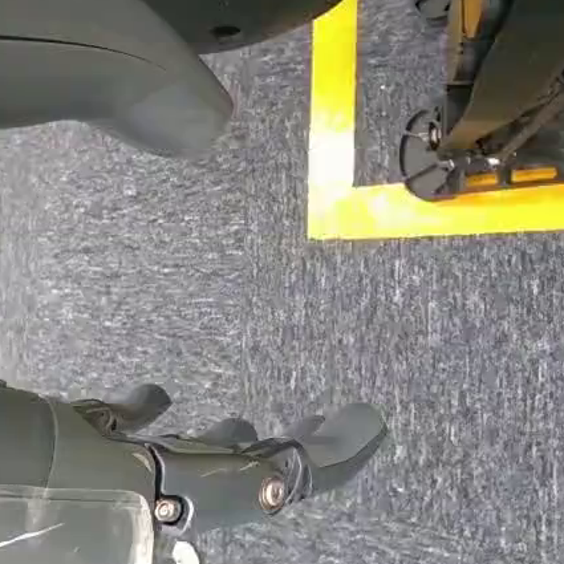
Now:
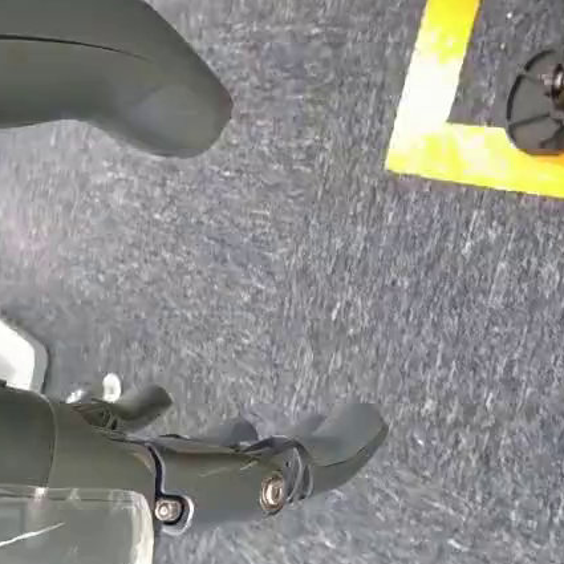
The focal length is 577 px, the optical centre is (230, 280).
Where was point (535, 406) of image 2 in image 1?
[494, 430]
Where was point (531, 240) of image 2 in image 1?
[451, 277]
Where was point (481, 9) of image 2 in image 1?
[358, 86]
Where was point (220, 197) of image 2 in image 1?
[164, 293]
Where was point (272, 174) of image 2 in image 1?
[208, 263]
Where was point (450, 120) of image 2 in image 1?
[355, 184]
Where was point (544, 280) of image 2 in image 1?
[472, 311]
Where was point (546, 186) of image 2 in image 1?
[450, 227]
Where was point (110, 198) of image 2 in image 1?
[60, 314]
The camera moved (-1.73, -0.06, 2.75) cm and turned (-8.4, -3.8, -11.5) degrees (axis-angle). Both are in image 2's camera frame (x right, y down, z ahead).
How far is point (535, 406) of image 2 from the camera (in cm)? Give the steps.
Same point in image 1: (494, 430)
Lens distortion: small
With the camera's turn undone = (494, 430) rotated by (8.4, 3.8, 11.5) degrees = (504, 399)
Parallax in x = 504 - 535 = -31 px
Pixels from centre = 504 - 230 = 274 px
Depth = (focal length × move right - pixels from centre × move ahead) / parallax = (577 × (-1.73) - 274 × 2.75) / (-31) = (-998.21 - 753.5) / (-31) = -1751.71 / (-31) = 56.5 cm
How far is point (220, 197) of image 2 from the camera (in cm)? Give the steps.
Same point in image 1: (164, 293)
Lens distortion: small
With the camera's turn undone = (164, 293) rotated by (8.4, 3.8, 11.5) degrees = (209, 199)
Parallax in x = 209 - 220 = -11 px
Pixels from centre = 209 - 230 = -21 px
Depth = (focal length × move right - pixels from centre × move ahead) / parallax = (577 × (-1.73) - (-21) × 2.75) / (-11) = (-998.21 - (-57.75)) / (-11) = -940.46 / (-11) = 85.5 cm
